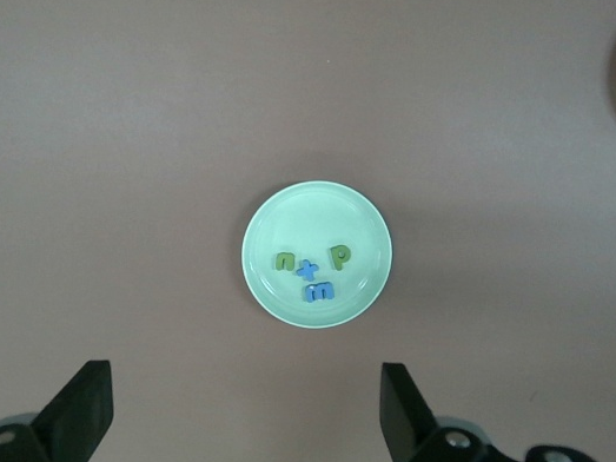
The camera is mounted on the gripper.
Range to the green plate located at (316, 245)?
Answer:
62.8 cm
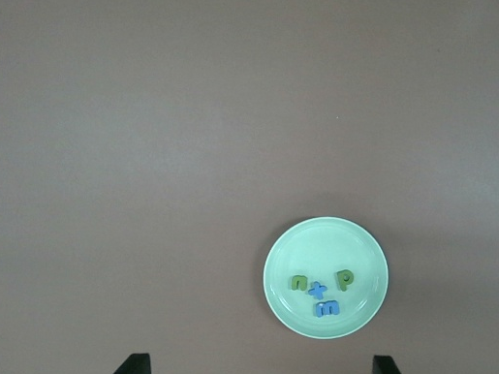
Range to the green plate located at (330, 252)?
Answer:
61.7 cm
